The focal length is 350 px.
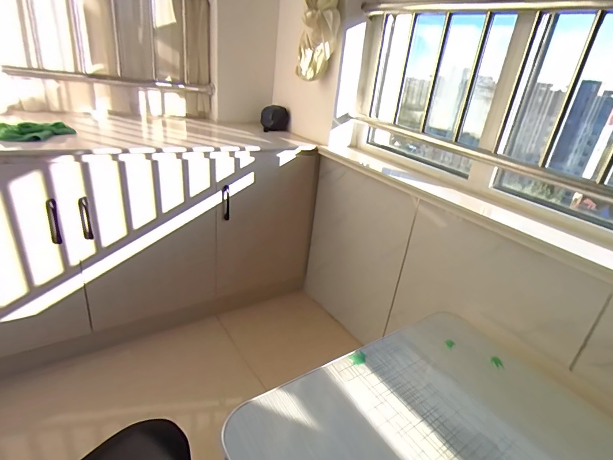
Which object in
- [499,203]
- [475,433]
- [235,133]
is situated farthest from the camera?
[235,133]

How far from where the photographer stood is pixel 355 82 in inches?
55.97

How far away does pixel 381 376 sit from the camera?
0.640 m

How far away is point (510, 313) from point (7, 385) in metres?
1.498

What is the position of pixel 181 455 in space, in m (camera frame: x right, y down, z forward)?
(-0.173, 0.316, 0.507)

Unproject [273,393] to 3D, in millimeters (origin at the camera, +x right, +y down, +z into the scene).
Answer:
(-52, 267, 577)

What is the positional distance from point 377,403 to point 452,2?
107.8cm

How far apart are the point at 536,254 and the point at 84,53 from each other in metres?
1.741

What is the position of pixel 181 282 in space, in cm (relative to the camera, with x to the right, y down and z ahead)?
(-46.1, 19.7, 135.2)

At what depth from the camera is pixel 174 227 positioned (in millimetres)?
1232

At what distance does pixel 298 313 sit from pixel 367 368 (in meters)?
0.918

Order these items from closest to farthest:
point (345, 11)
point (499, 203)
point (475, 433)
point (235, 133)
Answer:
point (475, 433) < point (499, 203) < point (345, 11) < point (235, 133)

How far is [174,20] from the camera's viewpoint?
130.5 cm

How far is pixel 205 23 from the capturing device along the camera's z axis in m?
1.495

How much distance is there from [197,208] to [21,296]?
1.746 ft

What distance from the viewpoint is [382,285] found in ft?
4.328

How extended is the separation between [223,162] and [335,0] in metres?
0.666

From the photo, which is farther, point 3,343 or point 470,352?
point 3,343

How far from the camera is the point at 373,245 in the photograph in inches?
52.60

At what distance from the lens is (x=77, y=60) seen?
1.523m

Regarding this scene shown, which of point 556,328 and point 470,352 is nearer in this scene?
point 470,352

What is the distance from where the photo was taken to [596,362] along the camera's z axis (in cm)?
72.1
